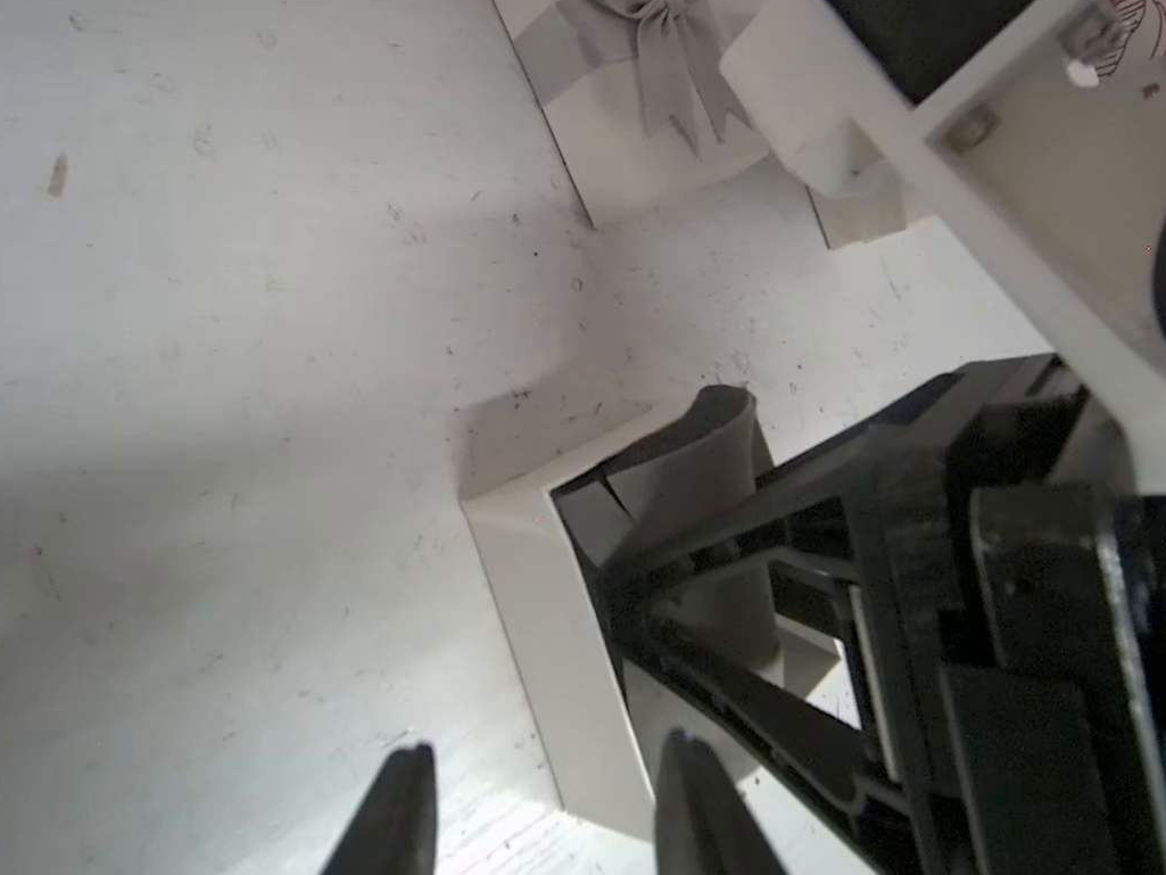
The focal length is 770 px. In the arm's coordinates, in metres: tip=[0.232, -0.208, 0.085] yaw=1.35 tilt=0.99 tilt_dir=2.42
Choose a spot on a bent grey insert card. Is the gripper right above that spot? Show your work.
Bent grey insert card: at (700, 467)
Spot straight below the gripper: (325, 727)
Error right in the image ≈ 0.058 m
Error up in the image ≈ 0.047 m
Image right, in the arm's axes = (cos(yaw), sin(yaw)) = (cos(1.35), sin(1.35)) = (0.219, 0.976)
Image up, in the arm's axes = (-sin(yaw), cos(yaw)) = (-0.976, 0.219)
Move = error right × image right + error up × image up = 0.058 × (0.219, 0.976) + 0.047 × (-0.976, 0.219) = (-0.033, 0.067) m
Target = tip + move = (0.232, -0.208) + (-0.033, 0.067) = (0.199, -0.141) m
Length of the move = √((-0.033)² + 0.067²) = 0.075 m
Lined up (within 0.02 m)? 0.075 ≥ 0.02, so no
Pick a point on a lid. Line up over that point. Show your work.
Lid: at (639, 146)
Spot straight below the gripper: (325, 727)
Error right in the image ≈ 0.068 m
Error up in the image ≈ 0.137 m
Image right, in the arm's axes = (cos(yaw), sin(yaw)) = (cos(1.35), sin(1.35)) = (0.219, 0.976)
Image up, in the arm's axes = (-sin(yaw), cos(yaw)) = (-0.976, 0.219)
Move = error right × image right + error up × image up = 0.068 × (0.219, 0.976) + 0.137 × (-0.976, 0.219) = (-0.119, 0.096) m
Target = tip + move = (0.232, -0.208) + (-0.119, 0.096) = (0.113, -0.112) m
Length of the move = √((-0.119)² + 0.096²) = 0.153 m
Lined up before the move (within 0.02 m)? 0.153 ≥ 0.02, so no
